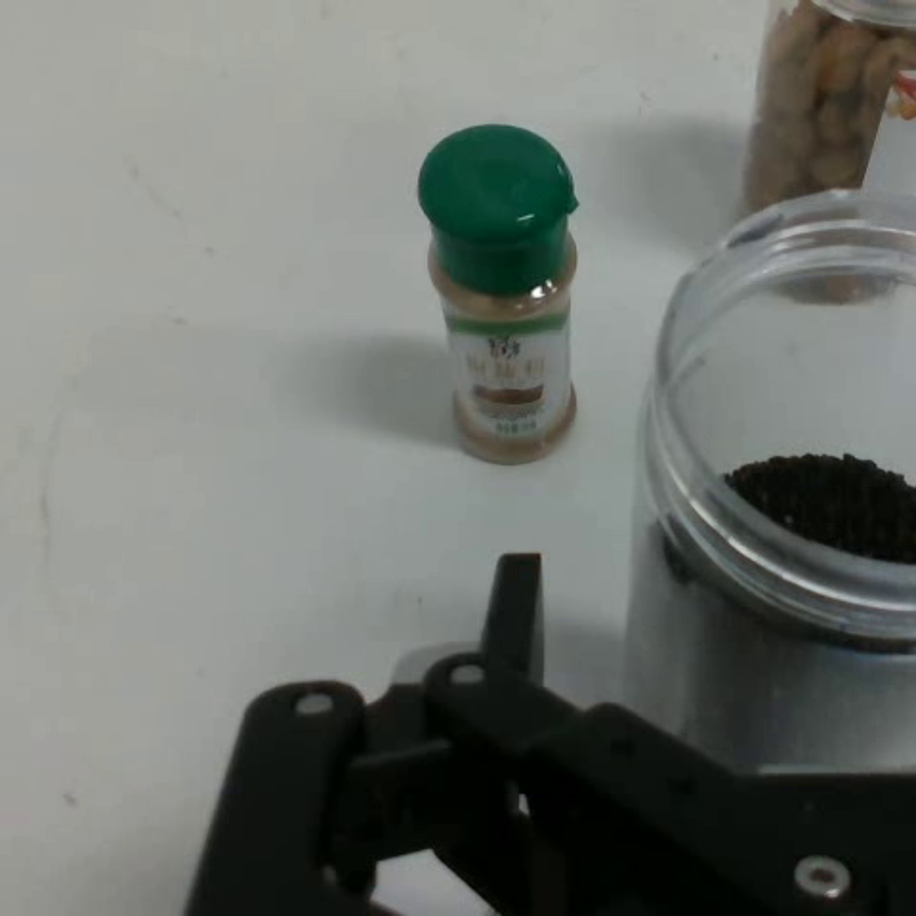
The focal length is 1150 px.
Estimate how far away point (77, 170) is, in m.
0.407
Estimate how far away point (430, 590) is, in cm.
32.4
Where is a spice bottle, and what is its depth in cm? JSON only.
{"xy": [499, 199], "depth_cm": 26.7}
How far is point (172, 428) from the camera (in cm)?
35.1
